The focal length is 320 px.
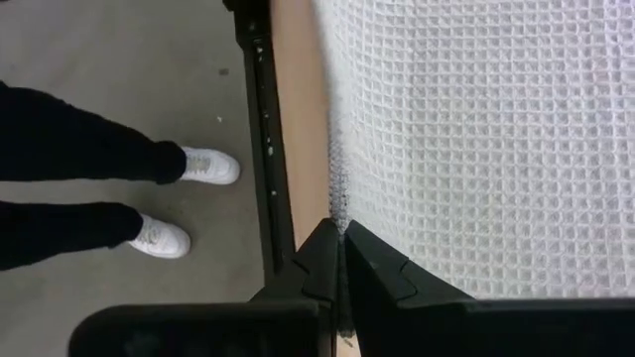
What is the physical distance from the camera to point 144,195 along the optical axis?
113.7 centimetres

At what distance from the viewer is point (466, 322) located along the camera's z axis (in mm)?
39

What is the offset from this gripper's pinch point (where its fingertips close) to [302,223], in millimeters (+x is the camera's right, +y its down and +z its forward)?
(-18, 8, 75)

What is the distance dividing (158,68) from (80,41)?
400 mm

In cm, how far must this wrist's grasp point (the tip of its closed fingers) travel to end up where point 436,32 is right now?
13.4

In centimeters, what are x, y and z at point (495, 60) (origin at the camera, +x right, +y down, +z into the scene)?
(9.9, -6.4, 17.7)

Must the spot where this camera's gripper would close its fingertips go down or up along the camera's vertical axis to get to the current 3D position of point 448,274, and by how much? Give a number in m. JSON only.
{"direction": "down", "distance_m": 0.029}

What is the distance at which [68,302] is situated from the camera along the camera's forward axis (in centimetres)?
111.5

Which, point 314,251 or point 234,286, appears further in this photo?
point 234,286

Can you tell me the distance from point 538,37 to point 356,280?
17.8 cm

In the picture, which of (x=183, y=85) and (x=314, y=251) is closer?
(x=314, y=251)

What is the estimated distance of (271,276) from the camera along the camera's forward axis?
184 mm

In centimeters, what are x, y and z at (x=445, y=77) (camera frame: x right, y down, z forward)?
(7.1, -5.4, 17.6)

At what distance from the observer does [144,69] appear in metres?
1.236

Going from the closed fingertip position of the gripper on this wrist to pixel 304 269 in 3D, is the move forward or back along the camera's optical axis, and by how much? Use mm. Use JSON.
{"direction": "back", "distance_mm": 39}

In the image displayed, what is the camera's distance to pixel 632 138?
158mm

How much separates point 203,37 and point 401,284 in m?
1.355

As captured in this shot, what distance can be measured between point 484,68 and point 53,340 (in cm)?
149.6

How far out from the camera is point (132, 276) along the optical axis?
109.2 cm

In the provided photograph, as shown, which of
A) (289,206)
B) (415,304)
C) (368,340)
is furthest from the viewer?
(289,206)

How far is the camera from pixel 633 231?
0.502 ft

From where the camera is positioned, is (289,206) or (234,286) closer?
(289,206)

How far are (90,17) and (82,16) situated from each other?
41 mm

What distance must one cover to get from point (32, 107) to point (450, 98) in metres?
0.711

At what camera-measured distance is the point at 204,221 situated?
108.6cm

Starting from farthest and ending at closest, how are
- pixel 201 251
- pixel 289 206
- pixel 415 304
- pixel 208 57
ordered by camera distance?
pixel 208 57
pixel 201 251
pixel 289 206
pixel 415 304

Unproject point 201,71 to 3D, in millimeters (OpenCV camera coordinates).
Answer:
(-421, -388, 1196)
